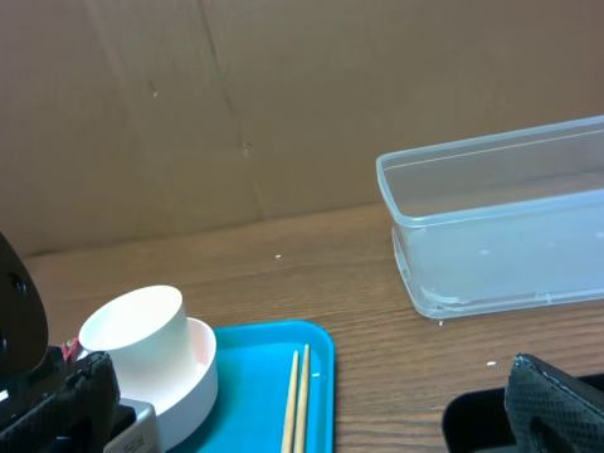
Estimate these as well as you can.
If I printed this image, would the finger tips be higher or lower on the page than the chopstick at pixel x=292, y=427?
higher
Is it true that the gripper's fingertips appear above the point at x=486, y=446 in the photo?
yes
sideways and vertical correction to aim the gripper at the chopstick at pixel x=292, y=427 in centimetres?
left 1.3 cm, down 18.3 cm
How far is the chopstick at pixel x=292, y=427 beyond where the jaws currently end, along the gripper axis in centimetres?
13.4 cm
